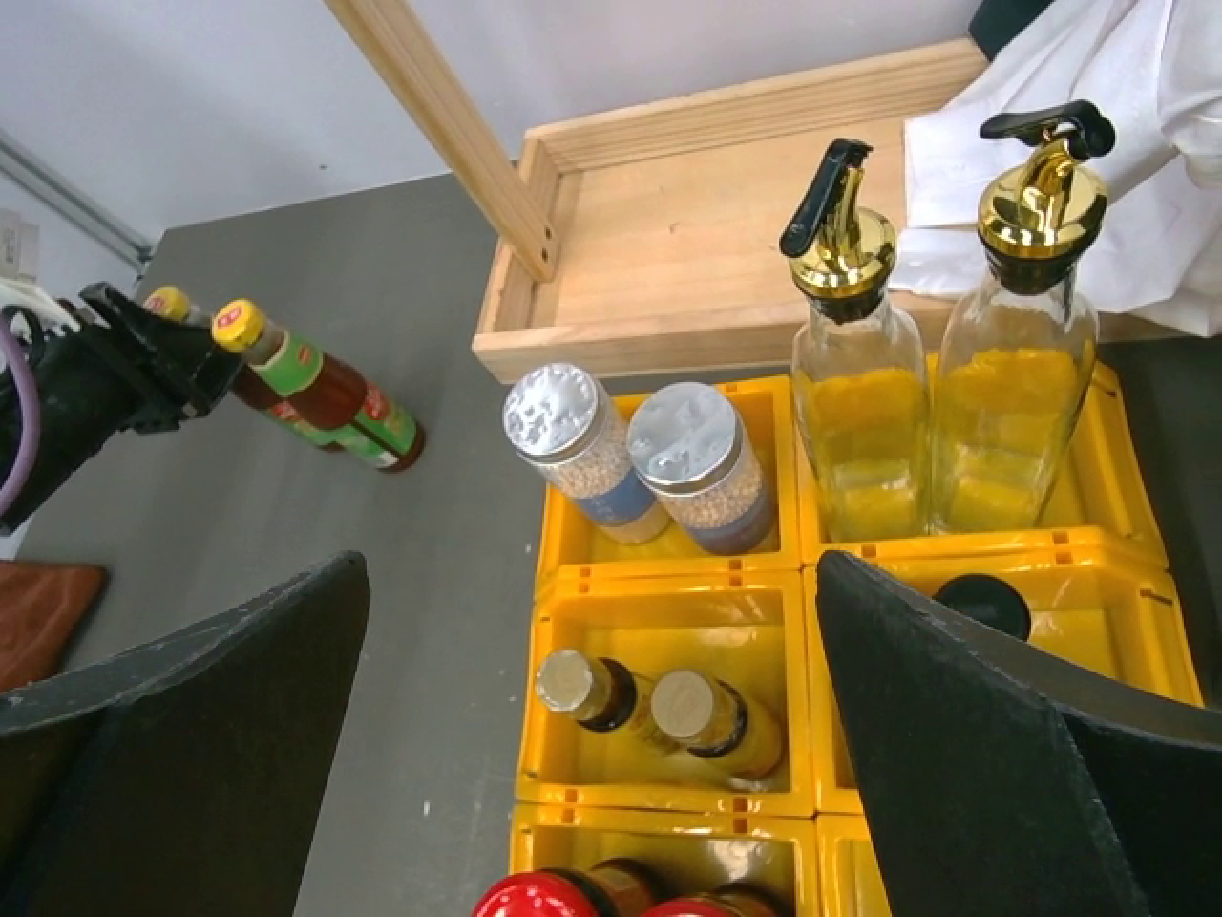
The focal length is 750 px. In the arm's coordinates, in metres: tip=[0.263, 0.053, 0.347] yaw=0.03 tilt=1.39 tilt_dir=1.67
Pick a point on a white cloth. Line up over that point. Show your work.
White cloth: pixel (1142, 58)
Spot straight below the gripper: (789, 760)
Offset right in the picture ≈ 0.168 m
Offset up in the picture ≈ 0.184 m
Picture right, in the arm's axes = (cos(yaw), sin(yaw)) = (cos(0.03), sin(0.03)) = (1.000, 0.030)
Picture up, in the arm's axes = (-sin(yaw), cos(yaw)) = (-0.030, 1.000)
Move = offset right * picture right + offset up * picture up = 0.168 * (1.000, 0.030) + 0.184 * (-0.030, 1.000) = (0.162, 0.189) m
Goal = tip + move = (0.263, 0.053) + (0.162, 0.189) = (0.425, 0.242) m
Distance to move = sqrt(0.162^2 + 0.189^2) = 0.249 m
Lined up already (within 0.02 m)? 0.249 >= 0.02, so no
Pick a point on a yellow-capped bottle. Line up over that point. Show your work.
Yellow-capped bottle: pixel (1016, 362)
Spot straight below the gripper: (789, 760)
Offset right in the picture ≈ 0.118 m
Offset up in the picture ≈ 0.113 m
Picture right, in the arm's axes = (cos(yaw), sin(yaw)) = (cos(0.03), sin(0.03)) = (1.000, 0.030)
Picture up, in the arm's axes = (-sin(yaw), cos(yaw)) = (-0.030, 1.000)
Move = offset right * picture right + offset up * picture up = 0.118 * (1.000, 0.030) + 0.113 * (-0.030, 1.000) = (0.115, 0.117) m
Goal = tip + move = (0.263, 0.053) + (0.115, 0.117) = (0.378, 0.170) m
Distance to move = sqrt(0.115^2 + 0.117^2) = 0.164 m
Lined up already (within 0.02 m)? 0.164 >= 0.02, so no
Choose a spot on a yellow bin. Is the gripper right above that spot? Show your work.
Yellow bin: pixel (736, 629)
Spot straight below the gripper: (789, 760)
Offset right in the picture ≈ -0.028 m
Offset up in the picture ≈ 0.082 m
Picture right, in the arm's axes = (cos(yaw), sin(yaw)) = (cos(0.03), sin(0.03)) = (1.000, 0.030)
Picture up, in the arm's axes = (-sin(yaw), cos(yaw)) = (-0.030, 1.000)
Move = offset right * picture right + offset up * picture up = -0.028 * (1.000, 0.030) + 0.082 * (-0.030, 1.000) = (-0.030, 0.081) m
Goal = tip + move = (0.263, 0.053) + (-0.030, 0.081) = (0.233, 0.134) m
Distance to move = sqrt((-0.030)^2 + 0.081^2) = 0.086 m
Lined up (within 0.02 m)? 0.086 >= 0.02, so no
